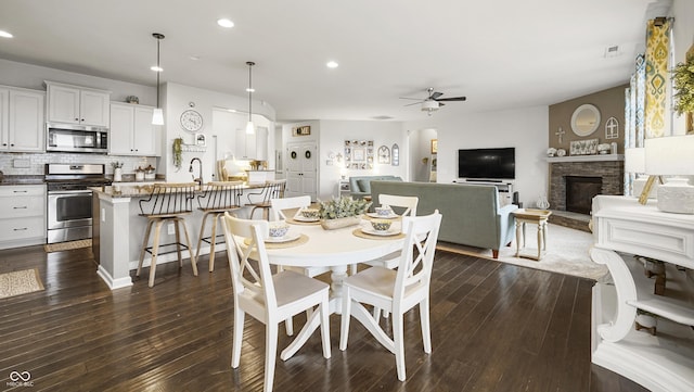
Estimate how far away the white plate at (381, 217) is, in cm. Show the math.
Opposite edges: (365, 216), (400, 216)
True size ~ 27.6 cm
Apparent size = 400 - 365 = 35 px
Focal length ~ 320 px
Distance from the camera = focal length * true size / apparent size = 320 * 27.6 / 35 = 252.3 cm
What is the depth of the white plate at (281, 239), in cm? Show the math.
Opposite edges: (265, 241), (301, 234)
True size ~ 20.7 cm
Apparent size = sqrt((301 - 265)**2 + (241 - 234)**2) = 37 px
Distance from the camera = focal length * true size / apparent size = 320 * 20.7 / 37 = 179.0 cm
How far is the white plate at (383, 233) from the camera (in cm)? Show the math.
Opposite edges: (360, 230), (401, 232)
True size ~ 26.4 cm
Apparent size = sqrt((401 - 360)**2 + (232 - 230)**2) = 41 px
Distance from the camera = focal length * true size / apparent size = 320 * 26.4 / 41 = 206.0 cm
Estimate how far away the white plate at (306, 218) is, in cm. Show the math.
Opposite edges: (293, 217), (319, 220)
True size ~ 19.5 cm
Apparent size = sqrt((319 - 293)**2 + (220 - 217)**2) = 26 px
Distance from the camera = focal length * true size / apparent size = 320 * 19.5 / 26 = 240.0 cm
